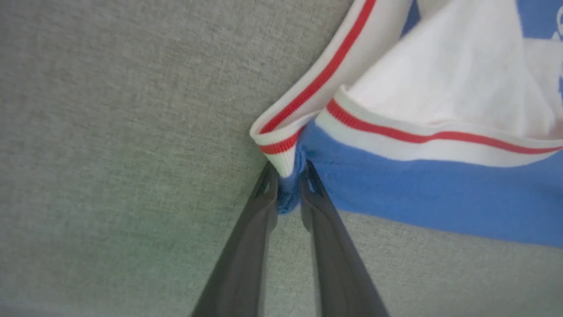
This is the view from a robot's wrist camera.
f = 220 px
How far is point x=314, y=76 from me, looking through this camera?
3.6 in
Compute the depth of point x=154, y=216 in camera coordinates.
3.7 in
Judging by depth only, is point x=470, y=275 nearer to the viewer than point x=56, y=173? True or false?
false
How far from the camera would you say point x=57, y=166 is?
3.2 in
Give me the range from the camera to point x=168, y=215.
3.8 in
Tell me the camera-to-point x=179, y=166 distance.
3.6 in
